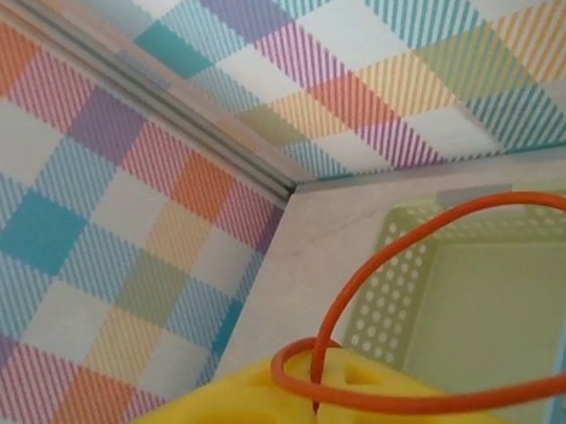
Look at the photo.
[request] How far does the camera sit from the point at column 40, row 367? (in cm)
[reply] 74.5 centimetres
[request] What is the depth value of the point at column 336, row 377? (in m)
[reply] 0.082 metres
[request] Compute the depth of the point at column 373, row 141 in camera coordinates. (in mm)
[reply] 720 millimetres
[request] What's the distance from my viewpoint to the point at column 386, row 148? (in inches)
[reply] 28.5 inches
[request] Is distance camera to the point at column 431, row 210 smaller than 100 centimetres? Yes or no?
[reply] yes
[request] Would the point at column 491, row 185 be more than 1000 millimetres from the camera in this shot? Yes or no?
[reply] no
